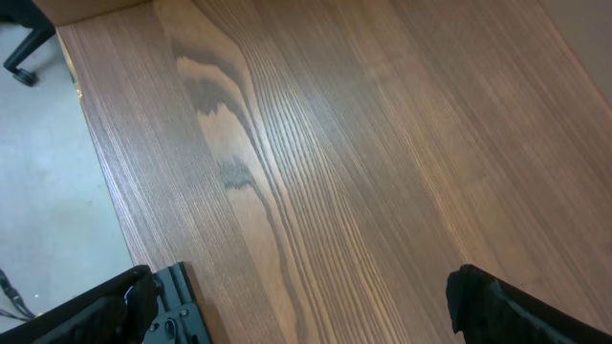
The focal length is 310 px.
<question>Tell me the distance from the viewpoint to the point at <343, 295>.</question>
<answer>It's about 41.9 centimetres away.</answer>
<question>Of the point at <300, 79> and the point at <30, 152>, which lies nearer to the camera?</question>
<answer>It's the point at <300, 79>.</answer>
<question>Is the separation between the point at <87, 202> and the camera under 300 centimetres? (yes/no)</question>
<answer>yes</answer>
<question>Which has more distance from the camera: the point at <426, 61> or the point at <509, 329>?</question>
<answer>The point at <426, 61>, I'd say.</answer>
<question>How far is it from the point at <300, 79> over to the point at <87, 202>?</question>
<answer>Best guess: 128.5 centimetres.</answer>
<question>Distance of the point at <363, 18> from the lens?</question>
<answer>I'd estimate 53.5 centimetres.</answer>
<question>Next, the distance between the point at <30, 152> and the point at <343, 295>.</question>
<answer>Looks like 159.7 centimetres.</answer>
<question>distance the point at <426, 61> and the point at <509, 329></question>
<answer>Around 53.0 centimetres.</answer>
